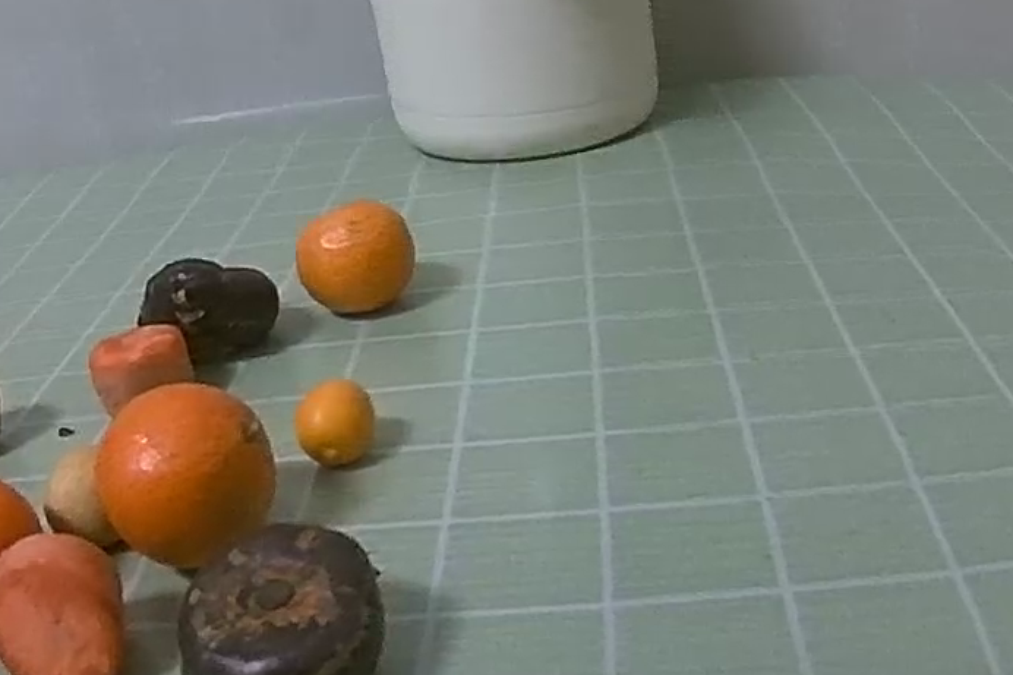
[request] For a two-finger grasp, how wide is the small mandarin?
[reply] 3.8 cm
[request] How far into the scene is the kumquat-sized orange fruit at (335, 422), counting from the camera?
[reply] 27.0 cm
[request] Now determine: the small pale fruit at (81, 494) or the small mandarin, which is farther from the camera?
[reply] the small mandarin
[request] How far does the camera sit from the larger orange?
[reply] 23.0 cm
